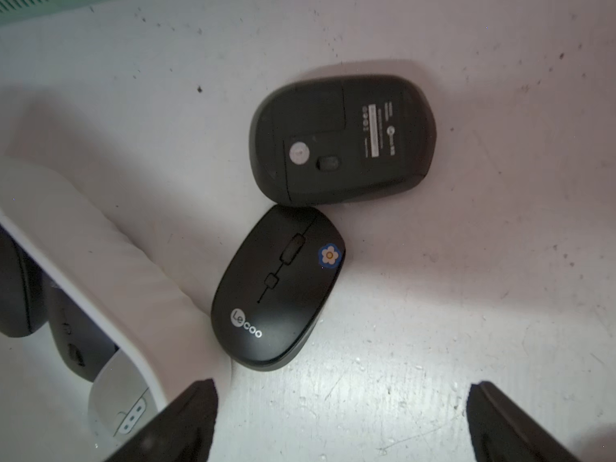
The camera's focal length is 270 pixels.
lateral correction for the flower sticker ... Left
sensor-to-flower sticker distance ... 15 cm
